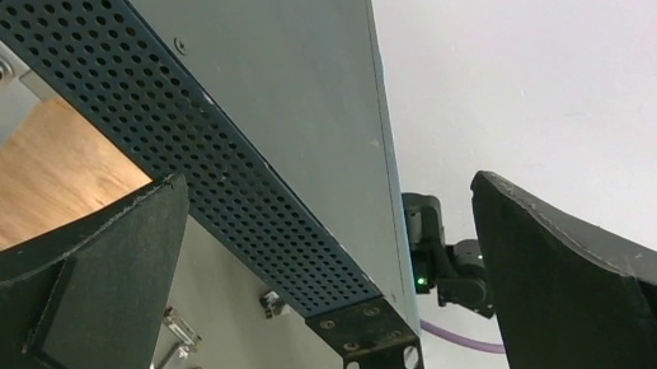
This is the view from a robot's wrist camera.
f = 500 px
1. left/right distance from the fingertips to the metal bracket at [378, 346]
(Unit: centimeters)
right: 2.6
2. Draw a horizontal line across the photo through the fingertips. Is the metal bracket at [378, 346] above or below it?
below
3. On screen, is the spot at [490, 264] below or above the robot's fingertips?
below
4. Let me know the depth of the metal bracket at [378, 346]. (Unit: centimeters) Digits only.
24.8
